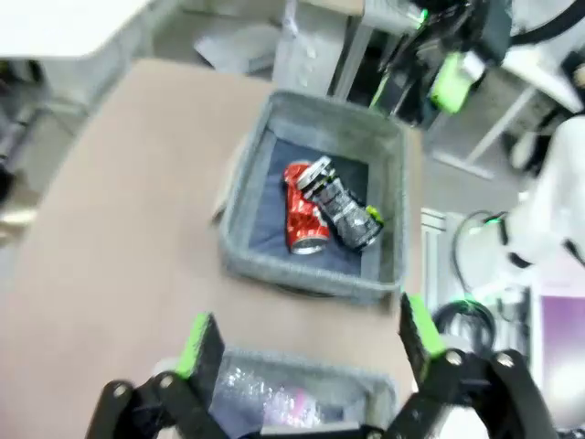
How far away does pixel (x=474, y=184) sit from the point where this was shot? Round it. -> 178 cm.
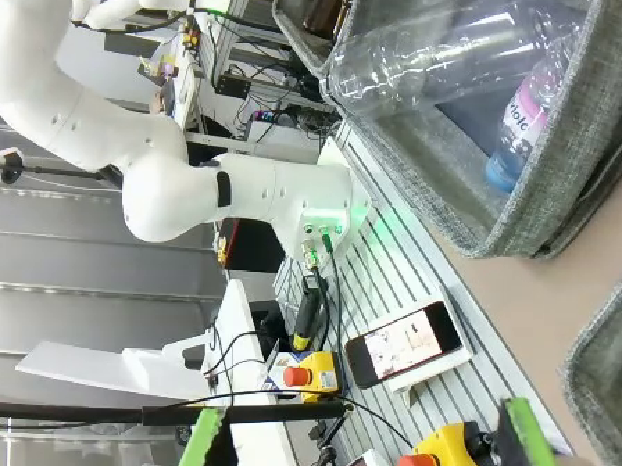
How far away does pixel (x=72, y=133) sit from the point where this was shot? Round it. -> 64 cm.
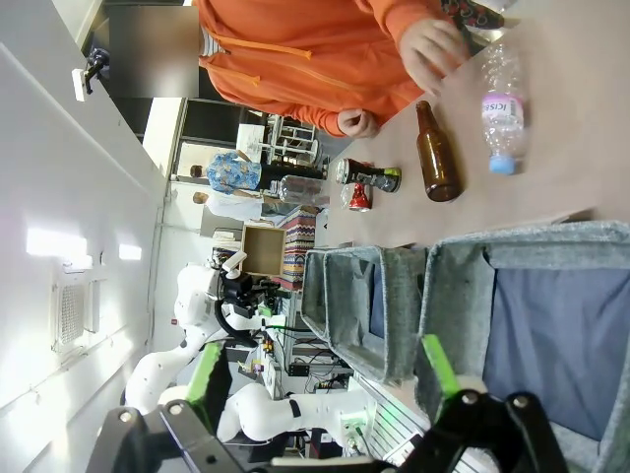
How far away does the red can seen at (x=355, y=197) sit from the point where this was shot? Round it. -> 86 cm.
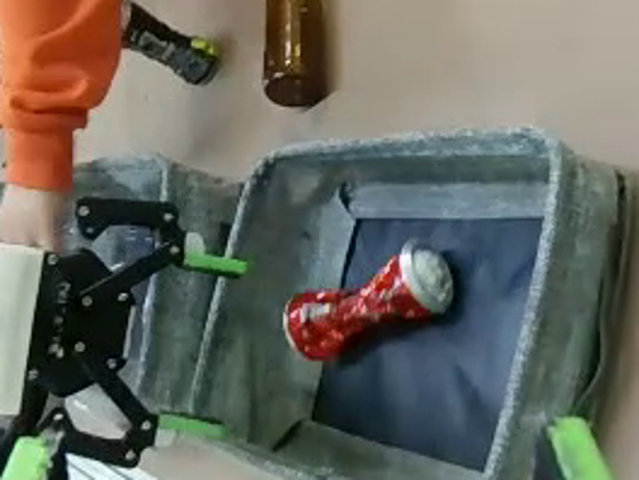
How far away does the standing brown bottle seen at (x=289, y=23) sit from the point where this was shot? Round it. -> 77 cm.
